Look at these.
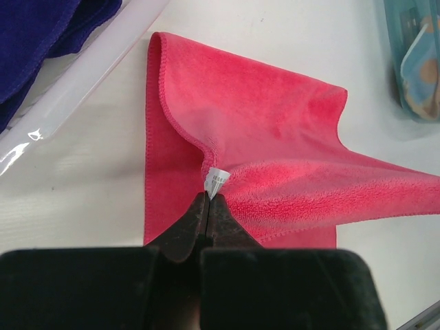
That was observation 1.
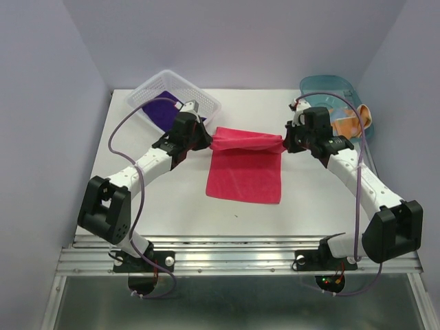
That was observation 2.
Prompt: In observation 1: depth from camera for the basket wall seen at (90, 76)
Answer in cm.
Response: Approximately 15.9 centimeters.

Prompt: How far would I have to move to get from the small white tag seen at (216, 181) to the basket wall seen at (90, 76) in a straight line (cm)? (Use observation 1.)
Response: Approximately 10.0 centimeters.

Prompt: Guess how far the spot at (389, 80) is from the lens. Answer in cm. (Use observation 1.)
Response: Approximately 47.5 centimeters.

